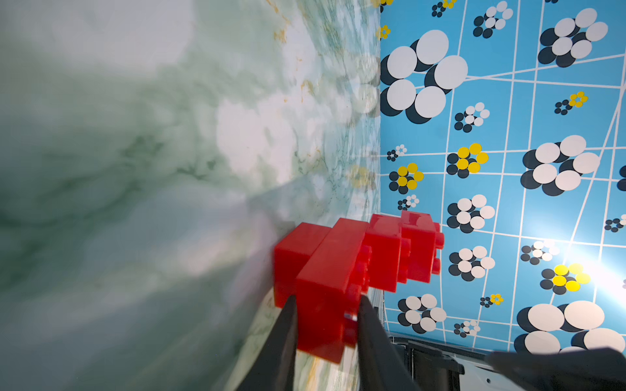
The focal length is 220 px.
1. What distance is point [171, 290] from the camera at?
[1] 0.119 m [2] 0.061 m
[2]
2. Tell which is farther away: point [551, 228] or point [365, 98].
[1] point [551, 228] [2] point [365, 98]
[1]
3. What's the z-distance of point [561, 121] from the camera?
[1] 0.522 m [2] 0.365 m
[1]
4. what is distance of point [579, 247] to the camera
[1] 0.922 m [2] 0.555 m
[2]
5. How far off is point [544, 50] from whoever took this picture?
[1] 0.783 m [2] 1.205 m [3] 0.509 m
[3]
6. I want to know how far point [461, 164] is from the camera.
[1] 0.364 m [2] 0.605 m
[2]
